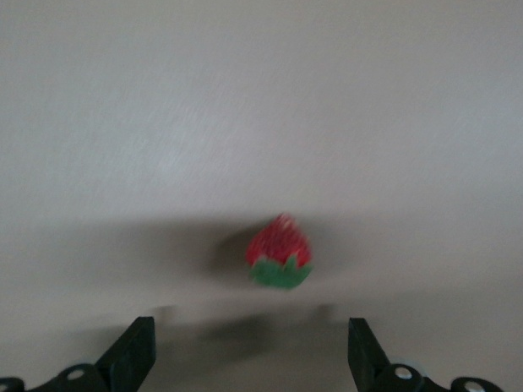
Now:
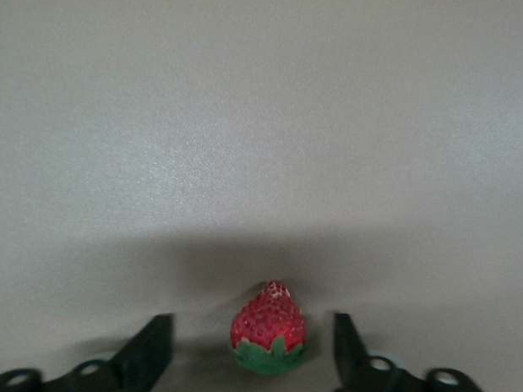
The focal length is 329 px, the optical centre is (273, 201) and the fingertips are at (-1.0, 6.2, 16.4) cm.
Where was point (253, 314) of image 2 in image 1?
[269, 237]
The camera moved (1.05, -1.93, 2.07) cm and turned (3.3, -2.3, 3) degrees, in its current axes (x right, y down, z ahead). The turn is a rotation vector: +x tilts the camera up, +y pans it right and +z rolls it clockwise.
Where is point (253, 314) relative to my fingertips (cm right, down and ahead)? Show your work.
In image 1: (269, 237)
Lens distortion: small
With the camera's turn undone = (269, 237) rotated by (-3.3, 2.3, -3) degrees = (285, 256)
Disparity in y = 256 - 314 = -58 px
Pixels from centre = 256 - 201 = 55 px
Depth = (focal length * move down - pixels from centre * move ahead) / disparity = (329 * (-1.93) - 55 * 2.07) / (-58) = (-634.97 - 113.85) / (-58) = -748.82 / (-58) = 12.9 cm
Right of the camera = (x - centre x) * depth / focal length = (253 - 273) * 12.9 / 329 = -0.8 cm
Down from the camera = (y - centre y) * depth / focal length = (314 - 201) * 12.9 / 329 = 4.4 cm
Offset = (right, down, depth) - fingertips = (-0.8, 4.4, 12.9) - (-1.0, 6.2, 16.4) = (0.2, -1.8, -3.5) cm
Between the fingers? no
